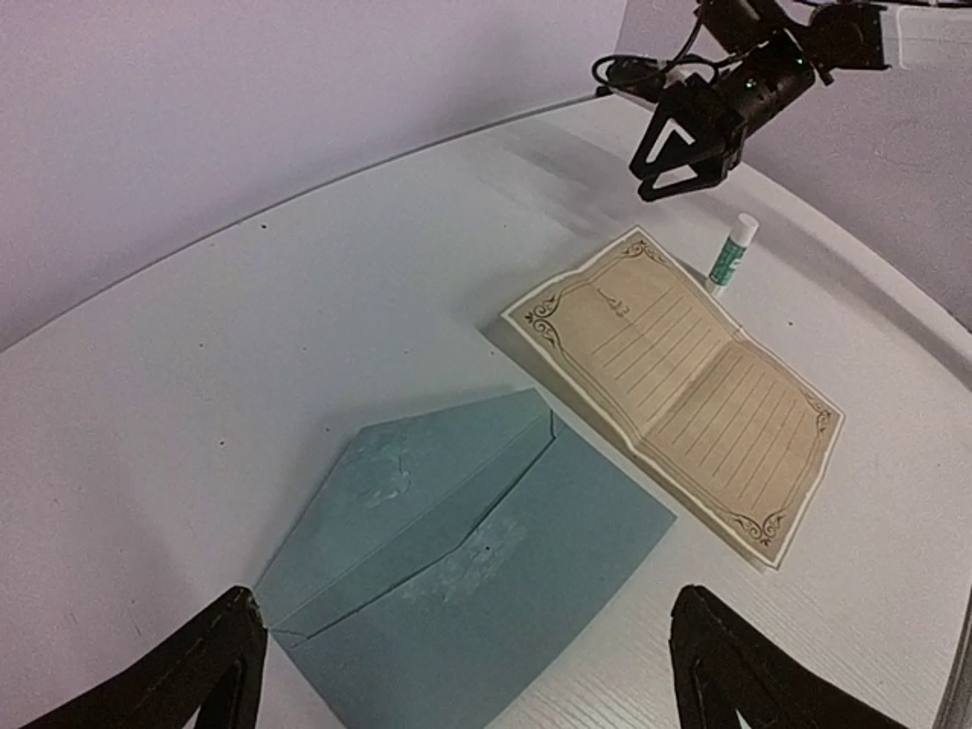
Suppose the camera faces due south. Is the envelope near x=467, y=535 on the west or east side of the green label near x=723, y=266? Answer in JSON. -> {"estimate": "east"}
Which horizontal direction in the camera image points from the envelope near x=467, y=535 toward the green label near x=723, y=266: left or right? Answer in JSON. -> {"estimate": "right"}
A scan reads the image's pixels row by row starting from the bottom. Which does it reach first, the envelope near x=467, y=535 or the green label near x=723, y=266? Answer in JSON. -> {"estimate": "the envelope"}
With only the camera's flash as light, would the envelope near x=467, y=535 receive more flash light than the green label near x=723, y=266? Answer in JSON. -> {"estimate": "yes"}
